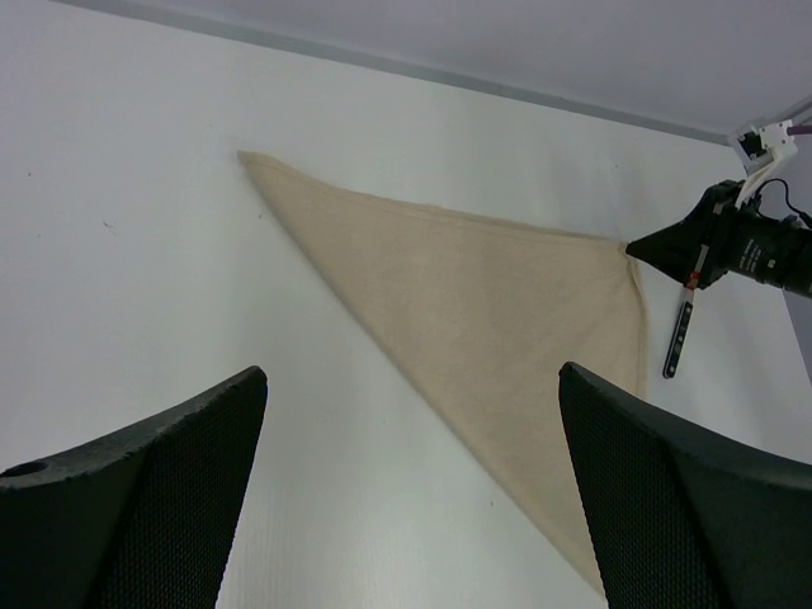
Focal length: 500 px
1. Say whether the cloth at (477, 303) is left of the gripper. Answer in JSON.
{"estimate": false}
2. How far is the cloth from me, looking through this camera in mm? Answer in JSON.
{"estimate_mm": 550}
